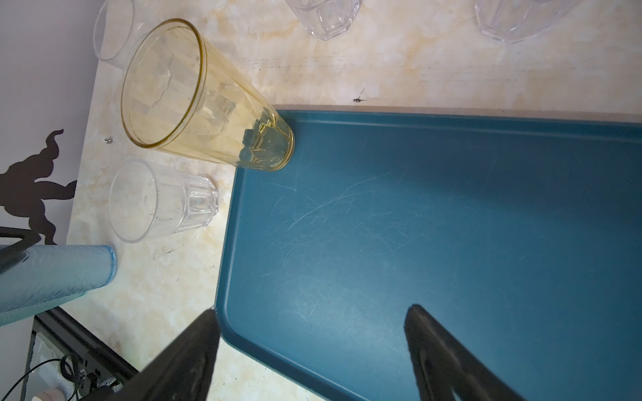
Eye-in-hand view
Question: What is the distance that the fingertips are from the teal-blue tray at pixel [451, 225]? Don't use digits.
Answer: seventeen centimetres

